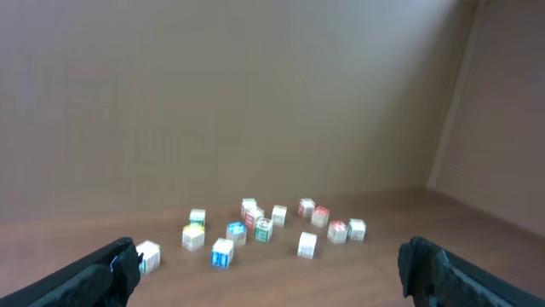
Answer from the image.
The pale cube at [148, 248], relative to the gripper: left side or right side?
left
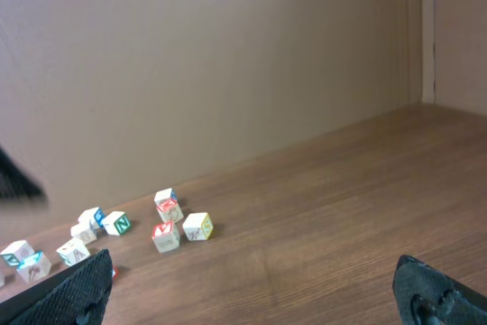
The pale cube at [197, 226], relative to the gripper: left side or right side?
left
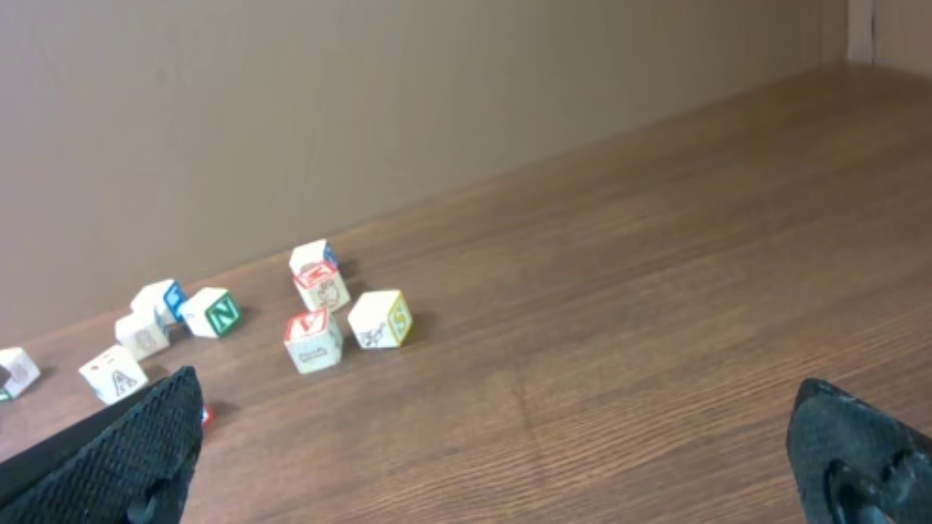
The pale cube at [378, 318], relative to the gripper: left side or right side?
left
